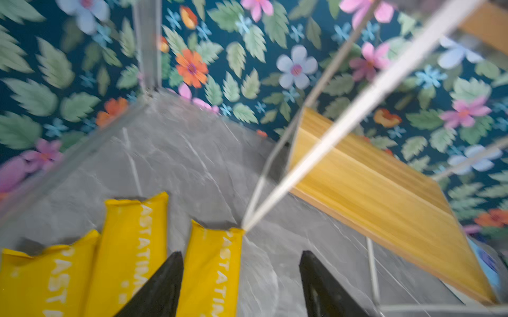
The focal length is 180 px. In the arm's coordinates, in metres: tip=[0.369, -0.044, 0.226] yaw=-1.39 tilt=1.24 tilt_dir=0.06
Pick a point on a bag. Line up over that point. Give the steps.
Bag: pixel (133, 252)
Where the gripper would land: (188, 309)
Offset right in the image ≈ -0.087 m
Offset up in the image ≈ 0.052 m
Image right, in the arm's axes = (cos(yaw), sin(yaw)) = (cos(-1.39), sin(-1.39)) = (0.180, -0.984)
Image up, in the arm's axes = (-sin(yaw), cos(yaw)) = (0.984, 0.180)
Move = offset right × image right + offset up × image up = -0.087 × (0.180, -0.984) + 0.052 × (0.984, 0.180) = (0.036, 0.095) m
Target = tip + move = (0.369, -0.044) + (0.036, 0.095) = (0.405, 0.051) m
Distance to move = √(0.036² + 0.095²) = 0.102 m
Lined up already (within 0.02 m)? 0.102 ≥ 0.02, so no
